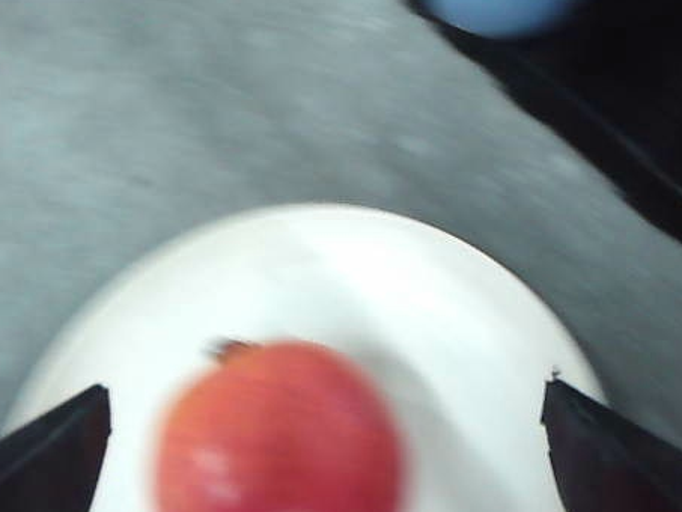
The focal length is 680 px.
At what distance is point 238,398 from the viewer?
0.191m

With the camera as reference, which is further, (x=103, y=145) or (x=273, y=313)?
(x=103, y=145)

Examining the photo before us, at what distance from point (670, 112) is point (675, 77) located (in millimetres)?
17

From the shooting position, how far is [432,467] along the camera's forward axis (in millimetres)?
241

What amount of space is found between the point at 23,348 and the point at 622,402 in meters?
0.234

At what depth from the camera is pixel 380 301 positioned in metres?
0.267

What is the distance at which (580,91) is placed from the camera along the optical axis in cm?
27.4

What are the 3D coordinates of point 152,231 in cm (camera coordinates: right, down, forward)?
(-8.3, -1.1, 29.9)

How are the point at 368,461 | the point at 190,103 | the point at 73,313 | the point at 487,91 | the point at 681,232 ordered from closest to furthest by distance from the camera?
the point at 368,461
the point at 681,232
the point at 73,313
the point at 487,91
the point at 190,103

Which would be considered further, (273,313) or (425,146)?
(425,146)

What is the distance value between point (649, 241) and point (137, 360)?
0.666 ft

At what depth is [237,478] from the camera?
18.0cm

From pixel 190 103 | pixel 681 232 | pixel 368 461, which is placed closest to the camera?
pixel 368 461

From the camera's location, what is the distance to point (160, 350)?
0.265 meters

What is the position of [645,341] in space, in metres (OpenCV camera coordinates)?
(0.110, 0.031, 0.250)

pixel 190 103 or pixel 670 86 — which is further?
pixel 190 103

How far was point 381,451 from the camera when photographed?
7.54 inches

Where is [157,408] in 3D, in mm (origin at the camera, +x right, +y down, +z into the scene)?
(-70, 58, 258)

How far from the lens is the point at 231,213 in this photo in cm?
29.8

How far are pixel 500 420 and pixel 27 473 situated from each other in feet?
0.598

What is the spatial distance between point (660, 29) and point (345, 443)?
222mm

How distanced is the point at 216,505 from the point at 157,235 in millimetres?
147

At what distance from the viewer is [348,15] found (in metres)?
0.340
